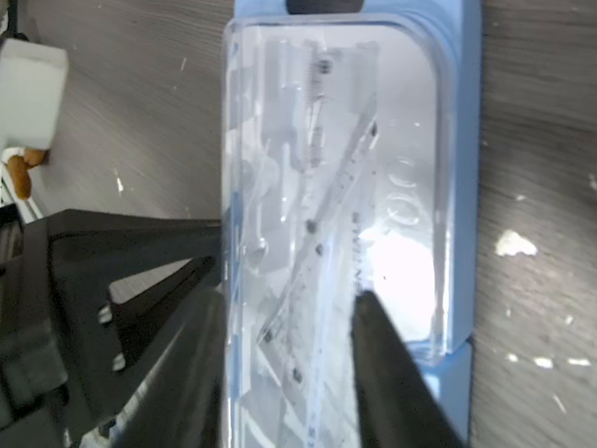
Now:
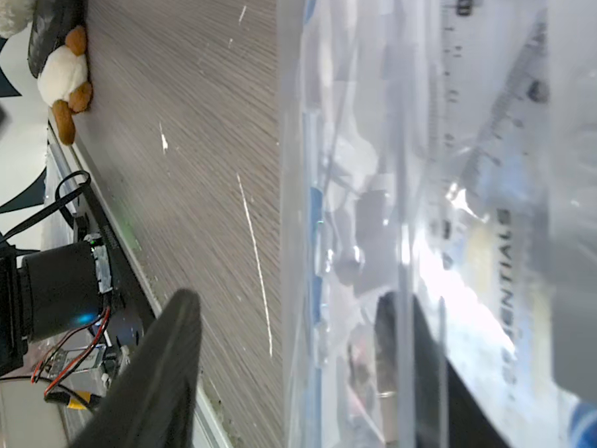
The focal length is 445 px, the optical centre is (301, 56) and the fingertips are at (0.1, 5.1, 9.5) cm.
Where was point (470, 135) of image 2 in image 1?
[336, 159]
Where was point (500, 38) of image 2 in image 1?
[354, 92]
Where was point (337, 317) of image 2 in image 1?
[250, 293]
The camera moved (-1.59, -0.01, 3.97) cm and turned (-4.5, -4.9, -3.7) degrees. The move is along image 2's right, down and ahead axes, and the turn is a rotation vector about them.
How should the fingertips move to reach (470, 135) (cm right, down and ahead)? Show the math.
Same point in image 1: (336, 159)
Lens distortion: small
Corrected for the turn = (336, 159) rotated by (4.5, 4.9, 3.7) degrees = (368, 127)
Disparity in x = 368 - 470 = -102 px
Pixels from centre = 368 - 301 = 67 px
Depth = (focal length × move right - pixels from centre × move ahead) / disparity = (445 × (-1.59) - 67 × 3.97) / (-102) = (-707.55 - 265.99) / (-102) = -973.54 / (-102) = 9.5 cm
Right of the camera = (x - centre x) × depth / focal length = (470 - 301) × 9.5 / 445 = 3.6 cm
Down from the camera = (y - centre y) × depth / focal length = (135 - 56) × 9.5 / 445 = 1.7 cm
From the fingertips = (right, down, depth) - fingertips = (3.6, 1.7, 9.5) - (0.1, 5.1, 9.5) = (3.5, -3.4, 0.0) cm
Between the fingers? no
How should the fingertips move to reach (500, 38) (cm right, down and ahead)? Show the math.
Same point in image 1: (354, 92)
Lens distortion: small
Corrected for the turn = (354, 92) rotated by (4.5, 4.9, 3.7) degrees = (391, 62)
Disparity in x = 391 - 500 = -109 px
Pixels from centre = 391 - 301 = 90 px
Depth = (focal length × move right - pixels from centre × move ahead) / disparity = (445 × (-1.59) - 90 × 3.97) / (-109) = (-707.55 - 357.3) / (-109) = -1064.85 / (-109) = 9.8 cm
Right of the camera = (x - centre x) × depth / focal length = (500 - 301) × 9.8 / 445 = 4.4 cm
Down from the camera = (y - centre y) × depth / focal length = (38 - 56) × 9.8 / 445 = -0.4 cm
From the fingertips = (right, down, depth) - fingertips = (4.4, -0.4, 9.8) - (0.1, 5.1, 9.5) = (4.3, -5.5, 0.3) cm
Between the fingers? no
